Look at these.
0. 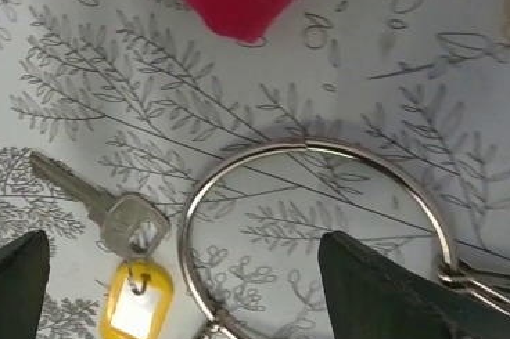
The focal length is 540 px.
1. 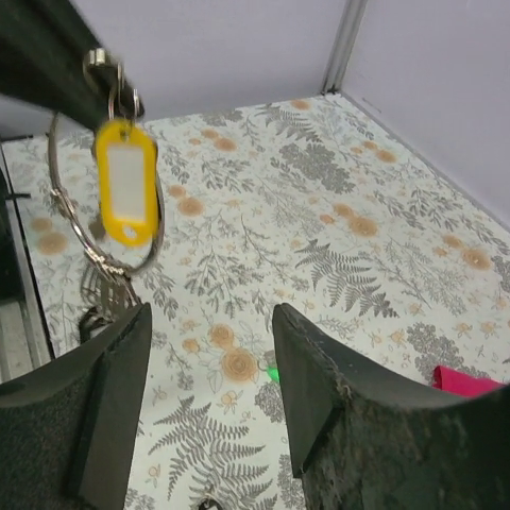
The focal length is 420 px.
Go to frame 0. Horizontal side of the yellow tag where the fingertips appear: right
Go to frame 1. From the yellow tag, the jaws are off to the right as seen in the photo.
